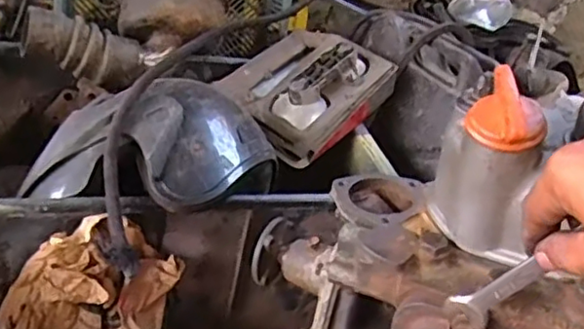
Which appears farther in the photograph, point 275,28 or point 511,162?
point 275,28

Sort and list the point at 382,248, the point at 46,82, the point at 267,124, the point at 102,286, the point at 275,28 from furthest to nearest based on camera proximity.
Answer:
the point at 275,28 → the point at 46,82 → the point at 267,124 → the point at 102,286 → the point at 382,248

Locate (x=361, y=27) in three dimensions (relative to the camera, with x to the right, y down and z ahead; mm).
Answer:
(125, -248, 1149)

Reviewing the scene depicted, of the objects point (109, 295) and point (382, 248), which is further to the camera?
point (109, 295)

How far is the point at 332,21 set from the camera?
1.272 m

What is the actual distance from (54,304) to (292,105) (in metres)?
0.419

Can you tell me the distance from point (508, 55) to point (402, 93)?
0.313m

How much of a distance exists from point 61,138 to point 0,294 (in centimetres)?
19.7

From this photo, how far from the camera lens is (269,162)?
86.4 cm

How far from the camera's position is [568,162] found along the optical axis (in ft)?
0.962

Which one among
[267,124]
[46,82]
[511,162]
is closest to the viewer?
[511,162]

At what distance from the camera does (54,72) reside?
3.345 ft

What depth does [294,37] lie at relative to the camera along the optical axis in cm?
105.8

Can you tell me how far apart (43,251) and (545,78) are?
1019mm

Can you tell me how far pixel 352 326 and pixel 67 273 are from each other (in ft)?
1.201

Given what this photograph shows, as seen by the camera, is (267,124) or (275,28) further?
(275,28)

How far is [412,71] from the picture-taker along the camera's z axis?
1.011 metres

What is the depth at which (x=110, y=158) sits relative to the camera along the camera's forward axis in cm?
71.9

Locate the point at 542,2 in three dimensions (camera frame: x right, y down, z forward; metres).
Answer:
(0.555, -0.360, 1.397)

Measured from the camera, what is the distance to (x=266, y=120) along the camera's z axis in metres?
0.931

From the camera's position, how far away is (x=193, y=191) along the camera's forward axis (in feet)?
2.380

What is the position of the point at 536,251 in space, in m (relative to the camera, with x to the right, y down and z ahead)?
(0.133, 0.047, 0.344)

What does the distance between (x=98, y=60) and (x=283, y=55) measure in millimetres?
291
